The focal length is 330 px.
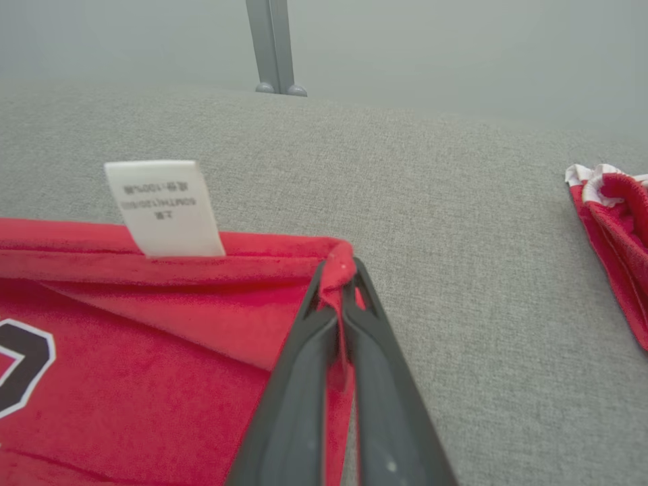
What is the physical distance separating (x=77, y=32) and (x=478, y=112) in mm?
814

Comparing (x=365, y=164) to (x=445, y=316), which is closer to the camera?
(x=445, y=316)

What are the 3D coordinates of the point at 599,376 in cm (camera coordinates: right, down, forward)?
(12.7, 6.2, 14.8)

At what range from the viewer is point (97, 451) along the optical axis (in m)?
0.134

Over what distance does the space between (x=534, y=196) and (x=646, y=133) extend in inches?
20.42

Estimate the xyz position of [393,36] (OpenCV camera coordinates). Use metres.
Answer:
(0.113, -0.336, 0.530)

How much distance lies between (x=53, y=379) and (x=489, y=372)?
0.660 ft

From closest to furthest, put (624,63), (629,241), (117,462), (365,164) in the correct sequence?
(117,462) → (629,241) → (365,164) → (624,63)

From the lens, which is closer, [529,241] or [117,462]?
[117,462]

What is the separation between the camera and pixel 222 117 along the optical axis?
1.007 ft

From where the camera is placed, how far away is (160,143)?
274mm

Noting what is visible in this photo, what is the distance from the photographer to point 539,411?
0.460ft

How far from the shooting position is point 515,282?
181 millimetres

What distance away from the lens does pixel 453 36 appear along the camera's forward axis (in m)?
0.507

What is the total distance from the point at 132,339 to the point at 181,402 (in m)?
0.043

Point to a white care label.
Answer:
(167, 206)

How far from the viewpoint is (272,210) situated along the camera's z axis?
21.8 centimetres

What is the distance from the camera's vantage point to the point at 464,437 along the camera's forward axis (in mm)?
135
